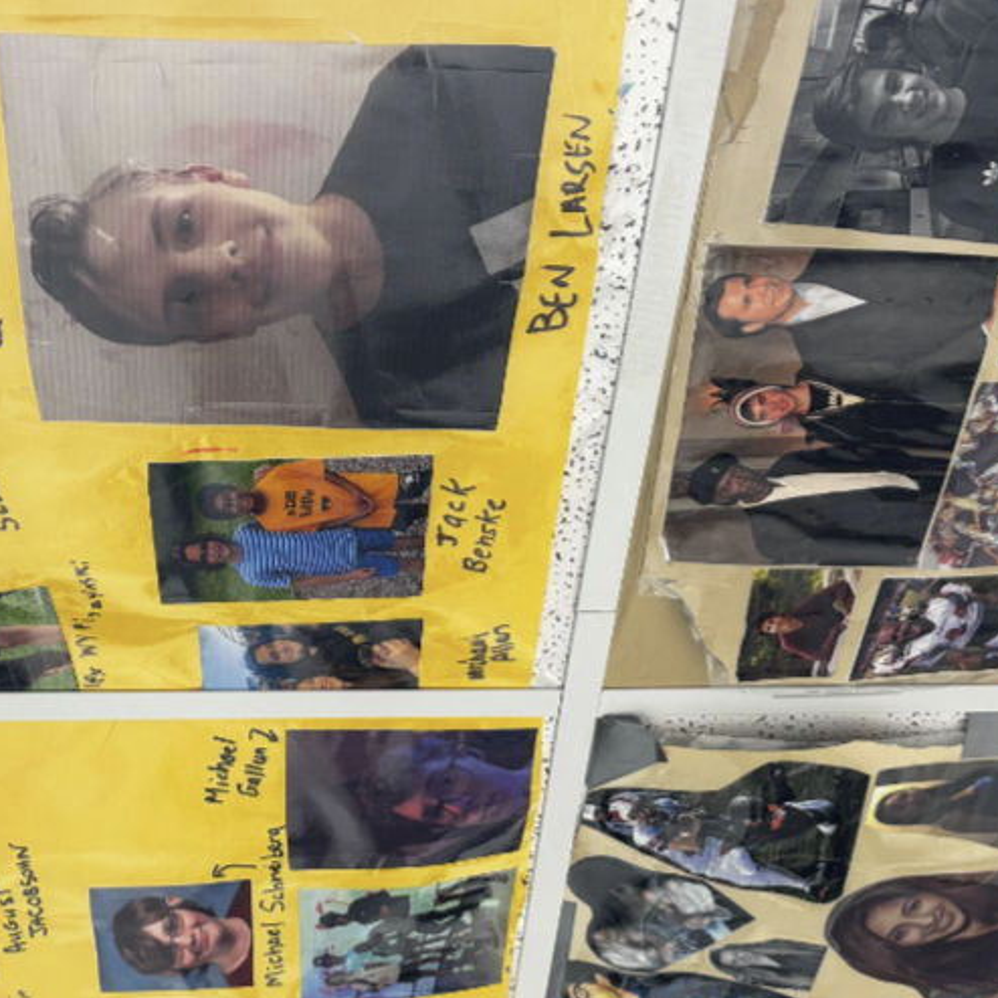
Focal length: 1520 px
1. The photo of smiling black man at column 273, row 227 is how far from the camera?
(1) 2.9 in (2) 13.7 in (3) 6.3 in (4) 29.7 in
4
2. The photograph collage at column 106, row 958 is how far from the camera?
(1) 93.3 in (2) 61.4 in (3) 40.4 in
3
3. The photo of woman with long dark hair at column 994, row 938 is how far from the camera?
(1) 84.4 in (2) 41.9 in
2
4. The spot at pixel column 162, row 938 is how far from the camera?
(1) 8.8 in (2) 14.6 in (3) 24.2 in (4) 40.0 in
4
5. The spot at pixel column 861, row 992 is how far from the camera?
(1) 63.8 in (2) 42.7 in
2
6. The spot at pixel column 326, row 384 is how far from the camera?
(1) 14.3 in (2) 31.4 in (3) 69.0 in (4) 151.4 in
2
